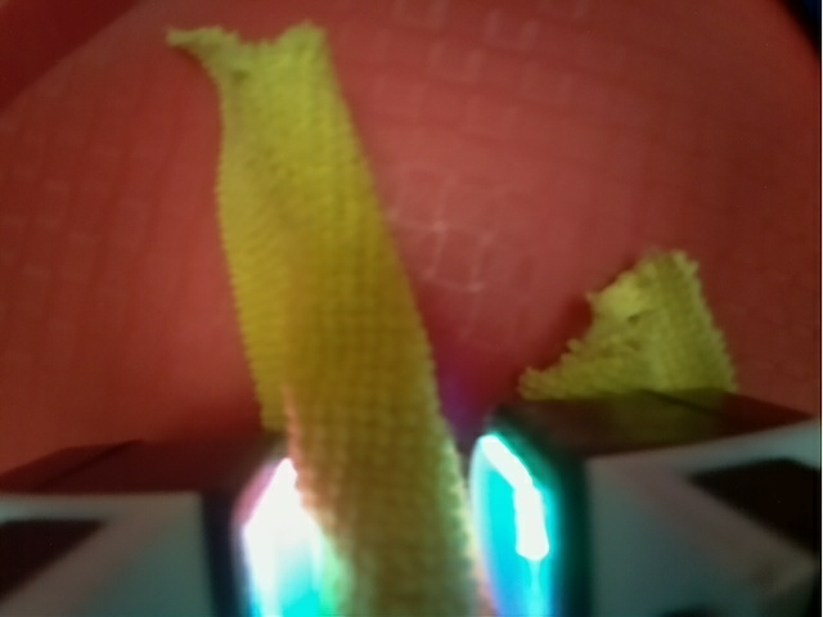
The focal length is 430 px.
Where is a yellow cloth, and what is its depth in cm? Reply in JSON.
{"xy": [336, 339], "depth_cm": 6.3}
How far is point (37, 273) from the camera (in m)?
0.07
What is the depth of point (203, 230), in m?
0.07
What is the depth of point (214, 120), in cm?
7.1
